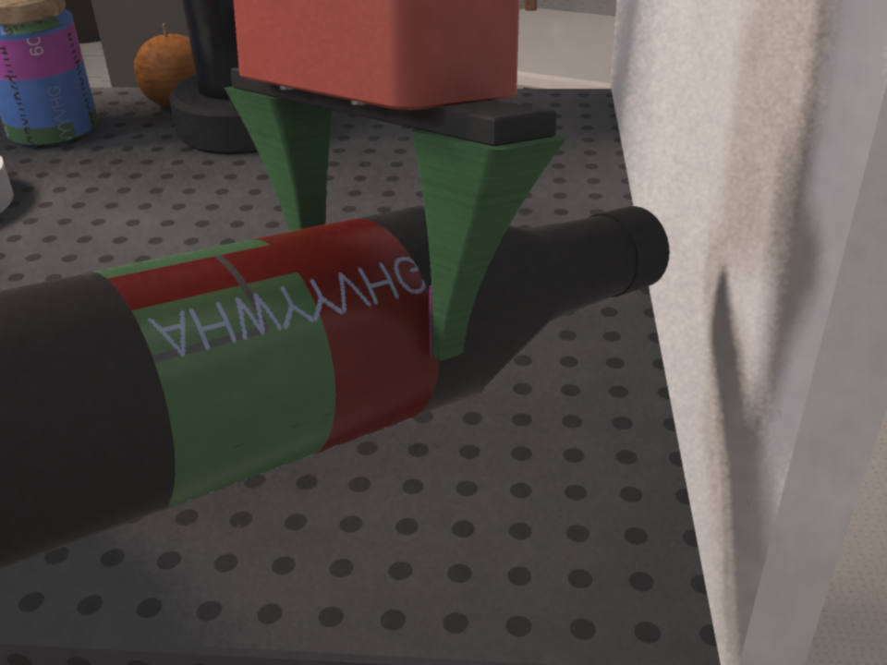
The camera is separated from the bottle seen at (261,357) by 21.5 cm.
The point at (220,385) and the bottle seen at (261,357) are 1.2 cm apart.
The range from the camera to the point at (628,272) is 31.5 cm.
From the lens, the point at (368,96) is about 21.3 cm away.
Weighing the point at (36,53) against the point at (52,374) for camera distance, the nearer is the point at (52,374).
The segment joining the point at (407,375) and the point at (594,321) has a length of 26.6 cm.
